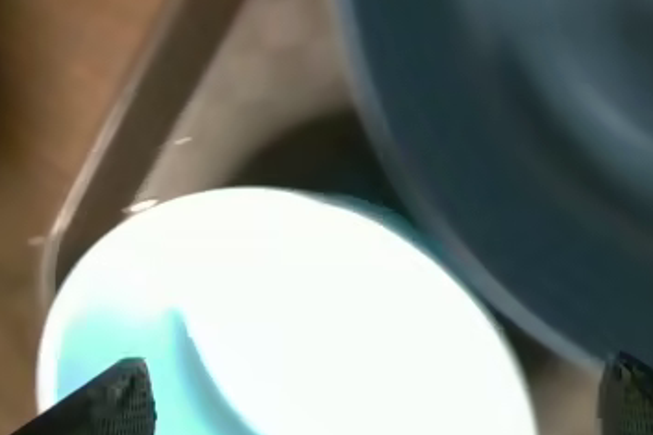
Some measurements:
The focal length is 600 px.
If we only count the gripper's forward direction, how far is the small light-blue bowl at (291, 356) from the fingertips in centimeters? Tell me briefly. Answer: The small light-blue bowl at (291, 356): 7.4 centimeters.
